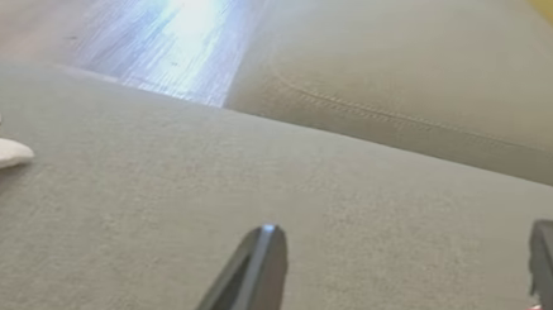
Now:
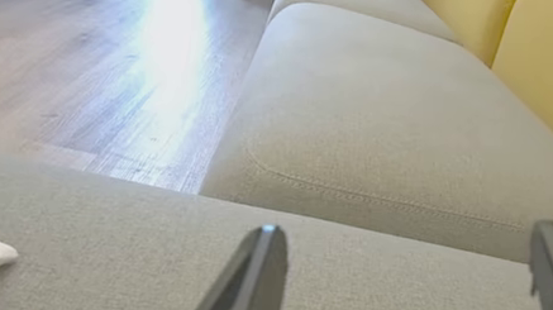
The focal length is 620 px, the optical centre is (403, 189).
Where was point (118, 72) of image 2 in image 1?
out of view
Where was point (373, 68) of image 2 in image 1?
out of view
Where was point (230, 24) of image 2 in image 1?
out of view
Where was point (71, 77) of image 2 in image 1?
[90, 0]
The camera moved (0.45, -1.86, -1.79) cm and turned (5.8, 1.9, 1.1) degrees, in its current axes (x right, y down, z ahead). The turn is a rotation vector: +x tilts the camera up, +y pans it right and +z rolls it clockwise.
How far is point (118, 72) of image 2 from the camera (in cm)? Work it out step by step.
Match in image 1: out of view, so can't triangulate
Estimated depth ≈ 174.1 cm
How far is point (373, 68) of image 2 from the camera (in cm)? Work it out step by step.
Match in image 1: out of view, so can't triangulate
Estimated depth ≈ 106.3 cm
